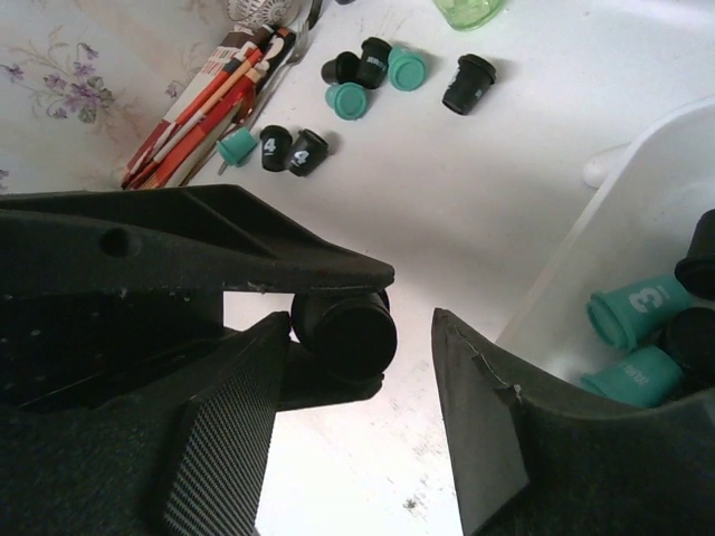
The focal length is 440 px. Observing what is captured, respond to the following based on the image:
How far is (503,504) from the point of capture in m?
0.078

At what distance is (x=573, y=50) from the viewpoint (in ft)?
1.146

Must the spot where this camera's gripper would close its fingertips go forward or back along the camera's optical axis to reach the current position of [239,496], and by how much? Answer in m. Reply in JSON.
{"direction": "back", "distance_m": 0.052}

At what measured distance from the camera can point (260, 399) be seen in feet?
0.380

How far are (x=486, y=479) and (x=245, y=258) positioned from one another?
0.283ft

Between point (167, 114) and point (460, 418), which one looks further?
point (167, 114)

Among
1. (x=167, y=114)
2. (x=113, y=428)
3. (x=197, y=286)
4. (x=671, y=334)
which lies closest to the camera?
(x=113, y=428)

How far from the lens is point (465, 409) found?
106mm

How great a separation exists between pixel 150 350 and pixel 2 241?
6.5 cm

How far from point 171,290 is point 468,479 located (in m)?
0.092

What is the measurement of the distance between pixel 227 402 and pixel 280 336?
5.3 centimetres

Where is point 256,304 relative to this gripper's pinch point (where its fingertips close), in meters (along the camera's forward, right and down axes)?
(0.279, -0.096, 0.015)

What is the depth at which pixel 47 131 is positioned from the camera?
0.611m

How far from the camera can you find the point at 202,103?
0.593m

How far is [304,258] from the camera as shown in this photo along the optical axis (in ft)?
0.471

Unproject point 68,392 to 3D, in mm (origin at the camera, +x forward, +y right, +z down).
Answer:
(137, -92, 38)

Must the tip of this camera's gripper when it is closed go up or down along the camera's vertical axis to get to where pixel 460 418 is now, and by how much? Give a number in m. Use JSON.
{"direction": "down", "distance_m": 0.019}

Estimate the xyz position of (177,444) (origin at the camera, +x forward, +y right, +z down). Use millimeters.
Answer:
(65, -28, 26)

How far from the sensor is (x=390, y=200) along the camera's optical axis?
15.36 inches

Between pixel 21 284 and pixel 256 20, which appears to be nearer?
pixel 21 284

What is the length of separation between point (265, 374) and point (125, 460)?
0.224 ft

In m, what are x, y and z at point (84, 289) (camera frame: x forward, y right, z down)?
(0.113, -0.072, 0.005)

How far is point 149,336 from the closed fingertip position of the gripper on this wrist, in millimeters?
71

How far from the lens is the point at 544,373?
9.1 cm

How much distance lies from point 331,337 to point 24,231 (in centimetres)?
8.4

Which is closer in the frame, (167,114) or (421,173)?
(421,173)

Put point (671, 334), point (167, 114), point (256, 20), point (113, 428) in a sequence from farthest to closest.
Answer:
point (167, 114), point (256, 20), point (671, 334), point (113, 428)
